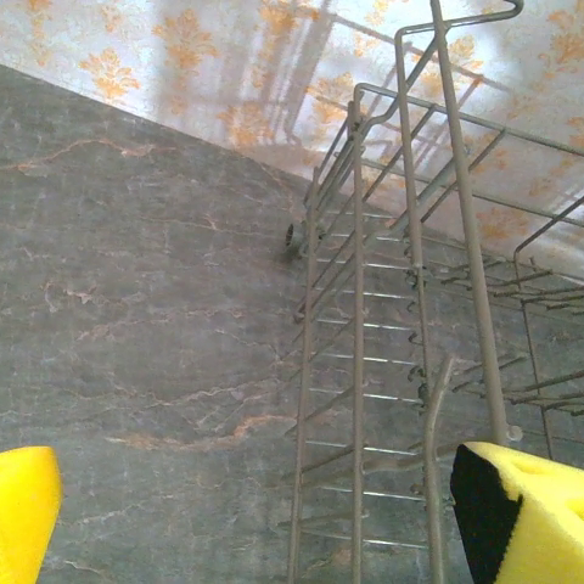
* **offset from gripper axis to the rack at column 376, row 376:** 10.7 cm right / 17.5 cm down
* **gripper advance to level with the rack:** 27.6 cm
